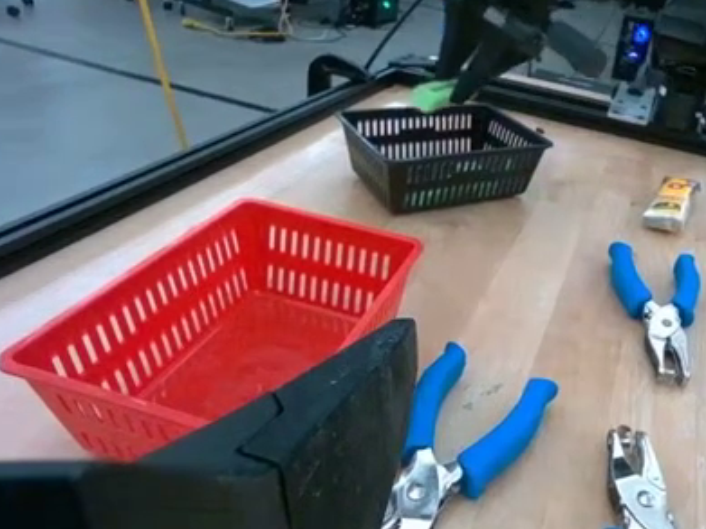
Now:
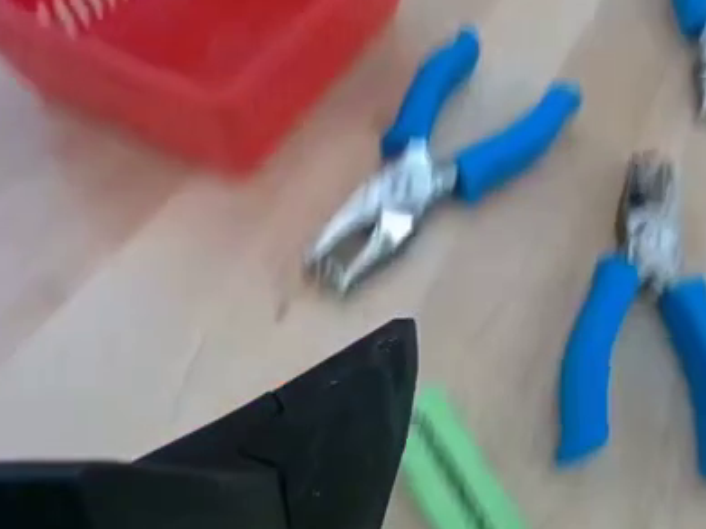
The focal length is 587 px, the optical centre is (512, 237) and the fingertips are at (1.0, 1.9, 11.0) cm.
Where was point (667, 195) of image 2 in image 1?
[646, 458]
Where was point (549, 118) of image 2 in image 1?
[533, 406]
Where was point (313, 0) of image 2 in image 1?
[323, 338]
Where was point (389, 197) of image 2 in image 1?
[405, 506]
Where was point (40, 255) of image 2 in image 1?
out of view
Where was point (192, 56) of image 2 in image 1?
[210, 394]
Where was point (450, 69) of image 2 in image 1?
[443, 380]
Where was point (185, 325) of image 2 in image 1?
out of view
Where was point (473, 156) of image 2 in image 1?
[474, 453]
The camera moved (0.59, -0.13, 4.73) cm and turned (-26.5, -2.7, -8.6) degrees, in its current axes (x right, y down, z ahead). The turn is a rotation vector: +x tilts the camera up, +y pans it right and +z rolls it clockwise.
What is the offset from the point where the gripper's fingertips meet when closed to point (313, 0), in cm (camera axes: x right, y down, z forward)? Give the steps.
Match in image 1: (323, 338)
Lens distortion: small
Corrected for the turn = (323, 338) rotated by (26.5, 2.7, 8.6) degrees = (354, 33)
Shift in x = 354 - 313 = 41 px
Pixels from centre = 354 - 512 = -158 px
Depth = (focal length * move right - pixels from centre * move ahead) / shift = (587 * 0.59 - (-158) * 4.73) / 41 = (346.33 - (-747.34)) / 41 = 1093.67 / 41 = 26.7 cm
Right of the camera = (x - centre x) * depth / focal length = (313 - 512) * 26.7 / 587 = -9.1 cm
Down from the camera = (y - centre y) * depth / focal length = (0 - 237) * 26.7 / 587 = -10.8 cm
From the fingertips = (right, down, depth) - fingertips = (-9.1, -10.8, 26.7) - (1.0, 1.9, 11.0) = (-10.1, -12.7, 15.7) cm
Is that point where the fingertips would close? no
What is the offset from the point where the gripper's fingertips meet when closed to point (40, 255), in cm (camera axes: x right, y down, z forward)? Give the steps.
Match in image 1: out of view, so can't triangulate
Estimated depth ~ 19.3 cm
Right of the camera ~ -15.7 cm
Down from the camera ~ 0.6 cm
From the fingertips = (right, down, depth) - fingertips = (-15.7, 0.6, 19.3) - (1.0, 1.9, 11.0) = (-16.7, -1.3, 8.3) cm
Is that point where the fingertips would close? no
